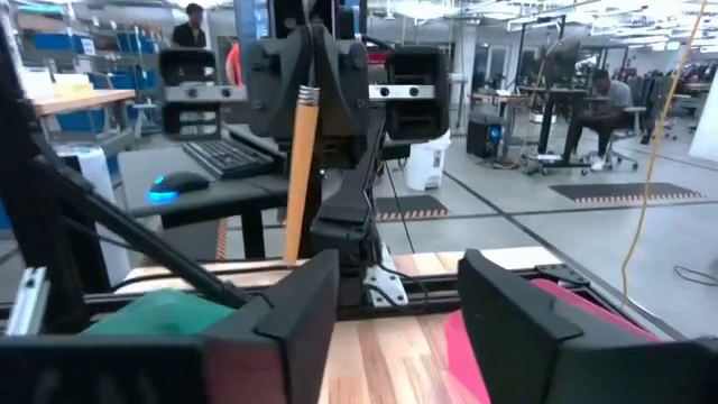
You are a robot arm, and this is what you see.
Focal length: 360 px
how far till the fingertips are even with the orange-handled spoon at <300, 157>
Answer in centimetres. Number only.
8.4
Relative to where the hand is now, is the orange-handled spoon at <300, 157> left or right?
left
